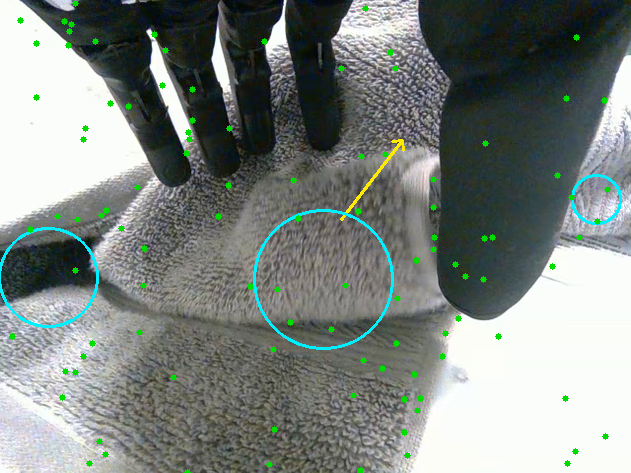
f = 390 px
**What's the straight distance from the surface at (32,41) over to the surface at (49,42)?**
0.021 meters

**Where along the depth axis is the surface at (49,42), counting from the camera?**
0.560 meters

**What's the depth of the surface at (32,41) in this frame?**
0.549 meters

